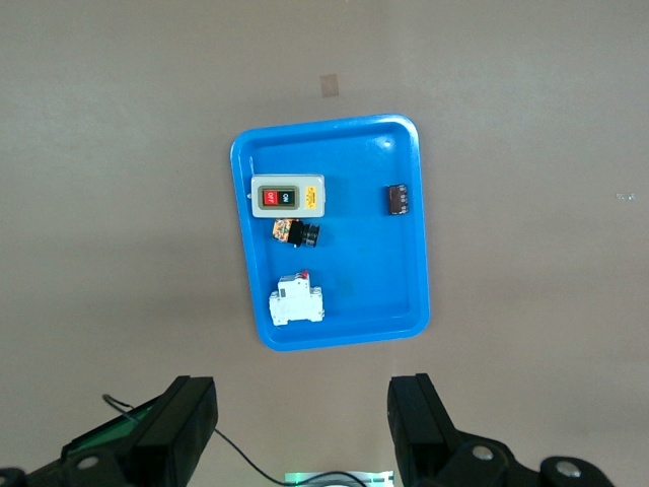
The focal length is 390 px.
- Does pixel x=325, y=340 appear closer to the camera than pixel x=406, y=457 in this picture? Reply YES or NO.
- NO
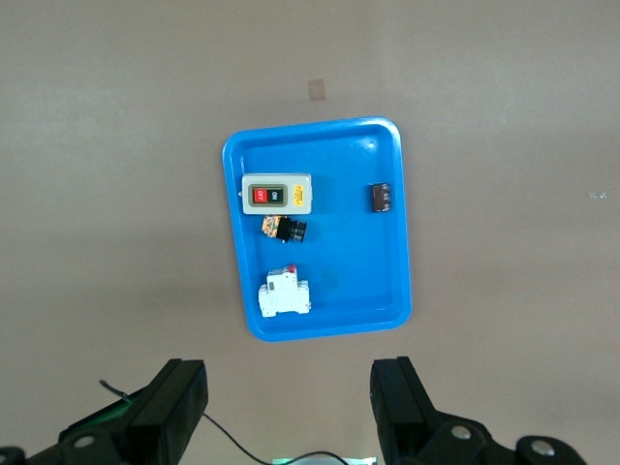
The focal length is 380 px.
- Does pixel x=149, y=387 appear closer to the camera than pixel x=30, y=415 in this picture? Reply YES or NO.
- YES
